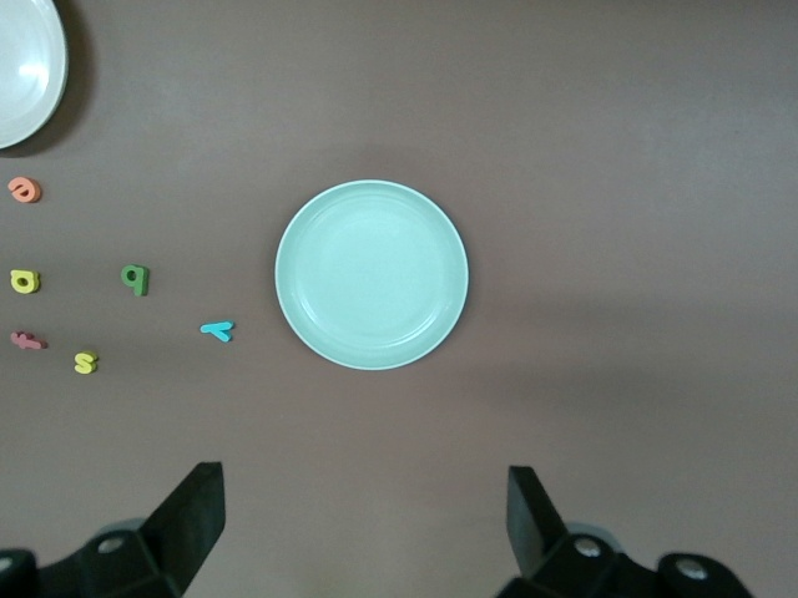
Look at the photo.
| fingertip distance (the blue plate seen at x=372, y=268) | 14.4 inches |
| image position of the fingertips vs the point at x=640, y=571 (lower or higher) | higher |
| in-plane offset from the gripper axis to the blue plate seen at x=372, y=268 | left: 0.7 inches, up: 2.1 inches |
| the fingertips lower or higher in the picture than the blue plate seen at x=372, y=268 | lower |
